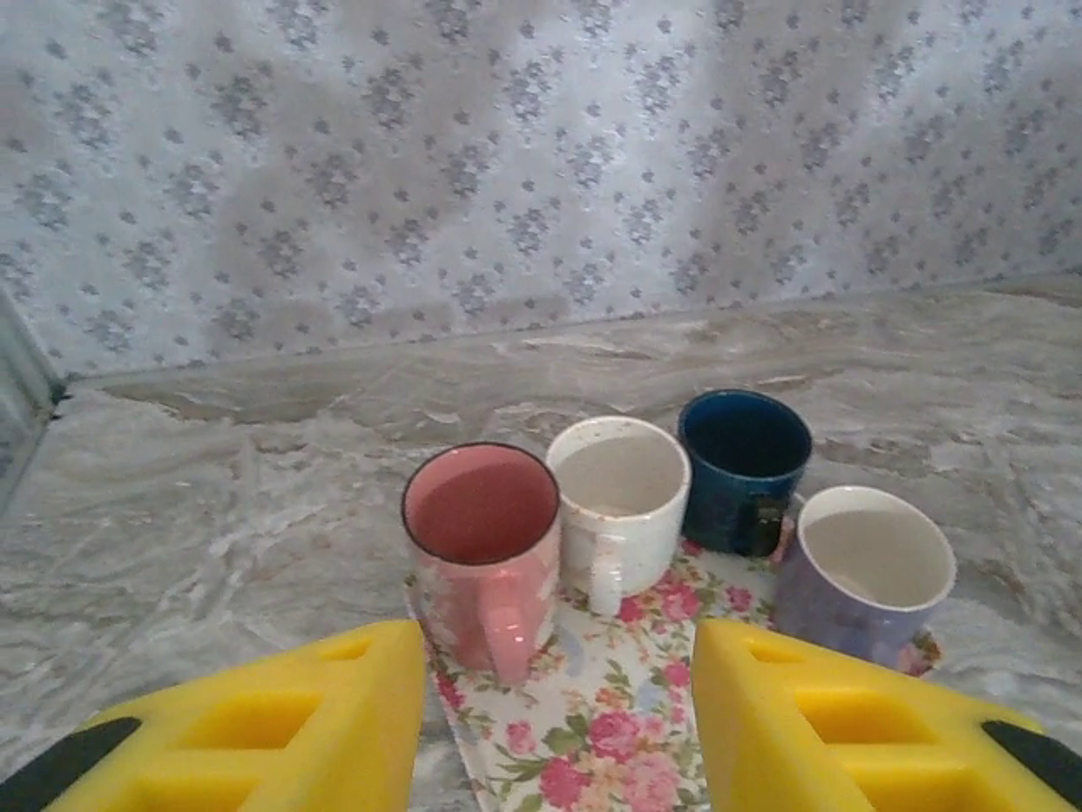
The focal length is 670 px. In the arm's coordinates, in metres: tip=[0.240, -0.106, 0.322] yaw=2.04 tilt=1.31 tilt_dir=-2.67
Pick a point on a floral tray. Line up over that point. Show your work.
Floral tray: pixel (595, 735)
Going straight down, the gripper lands: below the picture
Gap right in the picture ~ 0.026 m
Gap up in the picture ~ 0.119 m
Picture right, in the arm's axes = (cos(yaw), sin(yaw)) = (cos(2.04), sin(2.04)) = (-0.452, 0.892)
Picture up, in the arm's axes = (-sin(yaw), cos(yaw)) = (-0.892, -0.452)
Move = gap right * picture right + gap up * picture up = 0.026 * (-0.452, 0.892) + 0.119 * (-0.892, -0.452) = (-0.118, -0.031) m
Goal = tip + move = (0.240, -0.106) + (-0.118, -0.031) = (0.122, -0.137) m
Length of the move = sqrt((-0.118)**2 + (-0.031)**2) = 0.122 m
Lined up before the move (within 0.02 m)? 0.122 >= 0.02, so no
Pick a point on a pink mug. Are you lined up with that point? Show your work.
Pink mug: pixel (482, 499)
Going straight down, the gripper lands: below the picture
Gap right in the picture ~ -0.043 m
Gap up in the picture ~ 0.221 m
Picture right, in the arm's axes = (cos(yaw), sin(yaw)) = (cos(2.04), sin(2.04)) = (-0.452, 0.892)
Picture up, in the arm's axes = (-sin(yaw), cos(yaw)) = (-0.892, -0.452)
Move = gap right * picture right + gap up * picture up = -0.043 * (-0.452, 0.892) + 0.221 * (-0.892, -0.452) = (-0.178, -0.138) m
Goal = tip + move = (0.240, -0.106) + (-0.178, -0.138) = (0.062, -0.244) m
Length of the move = sqrt((-0.178)**2 + (-0.138)**2) = 0.225 m
Lined up (within 0.02 m)? 0.225 >= 0.02, so no
